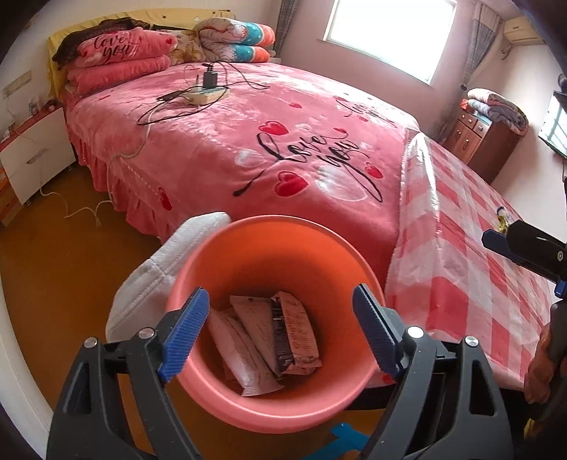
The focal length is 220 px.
Is the distance from the camera to the pink bed at (284, 142) smaller than the distance from the camera to the white bag at (160, 276)? Yes or no?
No.
i need the depth for the pale pouch at (241, 354)
Roughly is fine.
Looks like 221 millimetres.
Looking at this photo, what's the depth of the orange bin at (269, 248)? Roughly is fine.
270 millimetres.
Hey, which is nearer the camera, the point at (353, 78) or the point at (275, 130)?
The point at (275, 130) sits closer.
In terms of depth, which comes first from the camera: the point at (163, 108) or the point at (191, 220)?
That's the point at (191, 220).
distance camera the point at (392, 147)
Roughly is fine.
586 millimetres or so.
How much distance separates the camera from the point at (390, 325)? Roughly is fine.
Maybe 73 millimetres.
